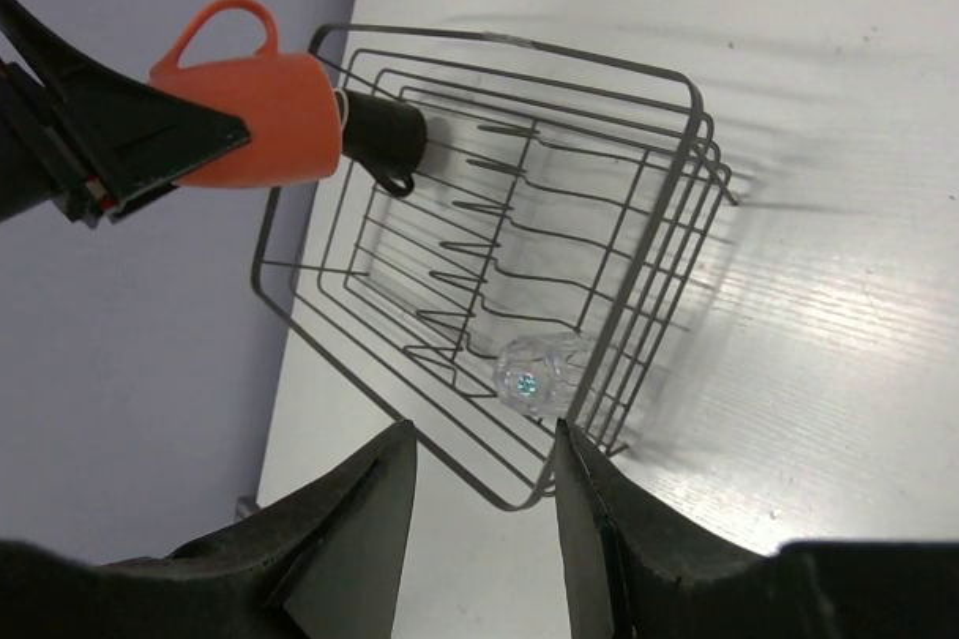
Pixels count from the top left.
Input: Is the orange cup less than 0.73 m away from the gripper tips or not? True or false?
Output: true
